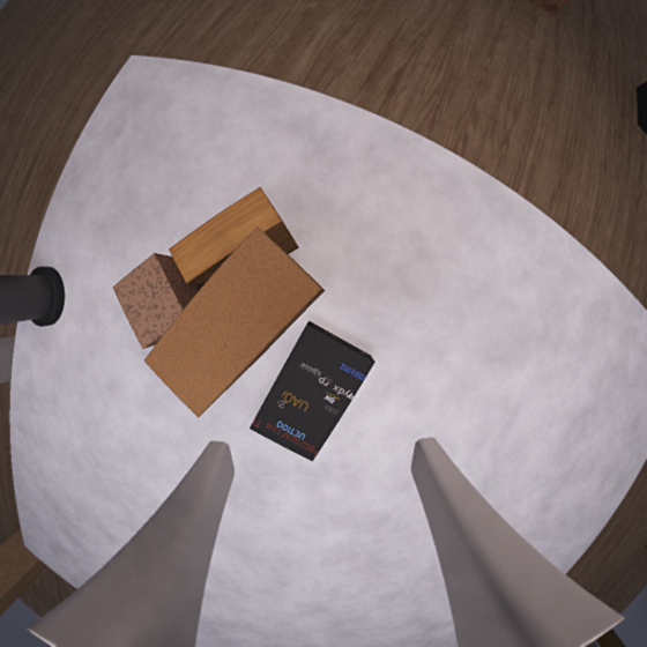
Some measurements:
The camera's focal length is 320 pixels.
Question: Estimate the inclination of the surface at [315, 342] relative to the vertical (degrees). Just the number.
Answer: 90

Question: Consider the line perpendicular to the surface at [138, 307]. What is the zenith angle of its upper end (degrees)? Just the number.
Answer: 0

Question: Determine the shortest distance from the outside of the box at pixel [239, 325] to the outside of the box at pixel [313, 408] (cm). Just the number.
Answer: 1.0

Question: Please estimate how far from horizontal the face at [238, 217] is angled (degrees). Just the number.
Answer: 0

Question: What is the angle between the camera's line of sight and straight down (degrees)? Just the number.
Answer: 6

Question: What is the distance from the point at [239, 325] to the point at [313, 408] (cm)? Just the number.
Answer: 18.3

